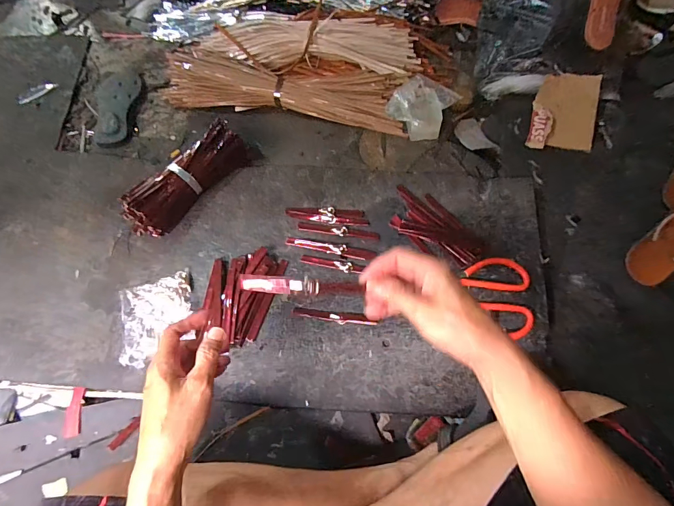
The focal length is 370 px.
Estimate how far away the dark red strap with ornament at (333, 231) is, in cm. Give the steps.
Endpoints: (297, 226), (379, 235)
Actual span: about 14.9 cm
Apparent span = sqrt((379 - 297)^2 + (235 - 226)^2) = 82 px
Distance from the camera = focal length * actual span / apparent span = 370 * 14.9 / 82 = 67.2 cm
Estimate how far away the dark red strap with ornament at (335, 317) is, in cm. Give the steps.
Endpoints: (293, 313), (377, 321)
Actual span: about 13.7 cm
Apparent span = sqrt((377 - 293)^2 + (321 - 313)^2) = 84 px
Distance from the camera = focal length * actual span / apparent span = 370 * 13.7 / 84 = 60.3 cm
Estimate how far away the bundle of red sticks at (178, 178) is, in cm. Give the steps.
Endpoints: (132, 225), (241, 137)
Actual span: about 26.1 cm
Apparent span = sqrt((241 - 132)^2 + (225 - 137)^2) = 140 px
Distance from the camera = focal length * actual span / apparent span = 370 * 26.1 / 140 = 69.0 cm
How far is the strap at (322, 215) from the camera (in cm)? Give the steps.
Endpoints: (286, 213), (366, 217)
Actual span: about 14.6 cm
Apparent span = sqrt((366 - 286)^2 + (217 - 213)^2) = 80 px
Distance from the camera = focal length * actual span / apparent span = 370 * 14.6 / 80 = 67.5 cm
